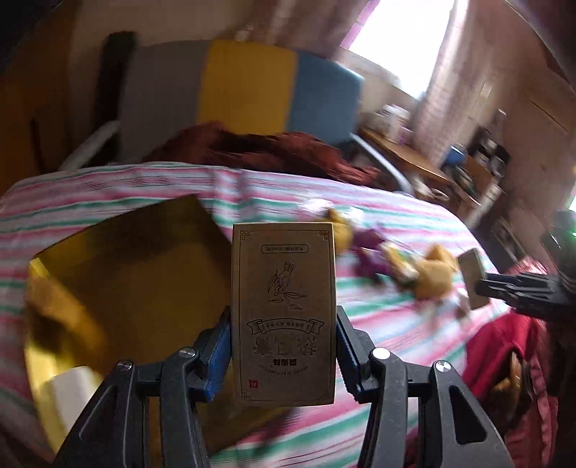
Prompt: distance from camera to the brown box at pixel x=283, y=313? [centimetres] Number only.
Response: 10.5

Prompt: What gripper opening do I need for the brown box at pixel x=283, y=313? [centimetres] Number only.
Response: 5.1

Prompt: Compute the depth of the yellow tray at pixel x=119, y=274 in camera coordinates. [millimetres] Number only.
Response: 229

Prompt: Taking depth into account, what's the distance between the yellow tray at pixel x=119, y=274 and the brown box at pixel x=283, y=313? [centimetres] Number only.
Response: 24.7

